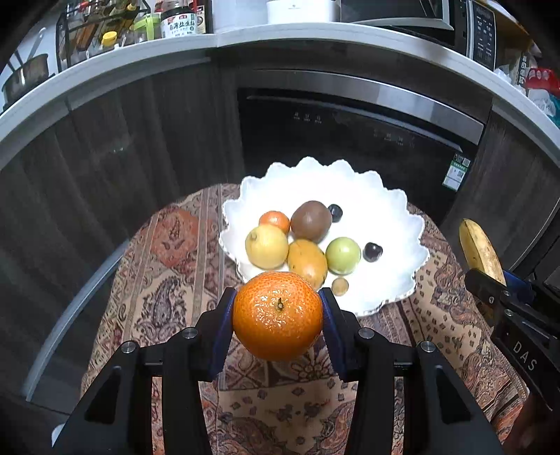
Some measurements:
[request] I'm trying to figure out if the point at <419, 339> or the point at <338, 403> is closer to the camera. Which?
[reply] The point at <338, 403>
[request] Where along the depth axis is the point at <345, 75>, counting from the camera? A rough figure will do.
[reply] 0.33 meters
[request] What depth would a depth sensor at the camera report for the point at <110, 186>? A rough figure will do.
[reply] 0.32 meters
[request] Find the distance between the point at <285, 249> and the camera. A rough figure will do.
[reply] 0.27 meters
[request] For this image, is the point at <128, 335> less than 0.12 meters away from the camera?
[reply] Nope
